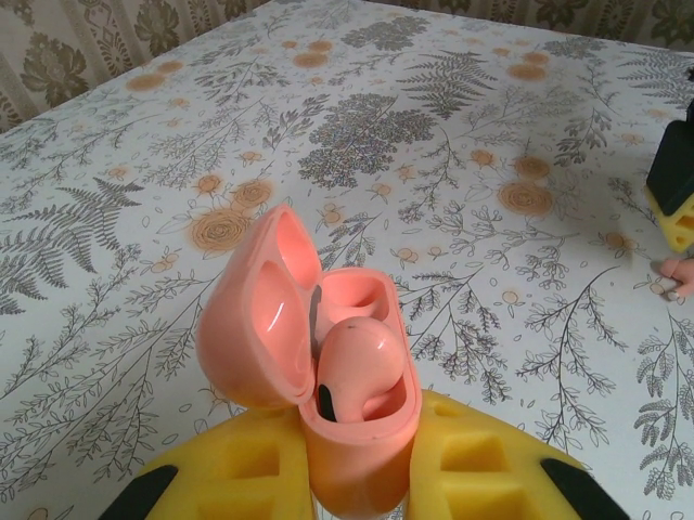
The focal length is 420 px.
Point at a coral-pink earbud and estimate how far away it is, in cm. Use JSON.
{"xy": [362, 356], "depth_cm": 6.8}
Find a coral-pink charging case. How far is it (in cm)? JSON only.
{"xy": [254, 330], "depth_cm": 6.0}
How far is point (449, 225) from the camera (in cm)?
29.2
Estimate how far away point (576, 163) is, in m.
0.338
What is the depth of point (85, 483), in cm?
18.5
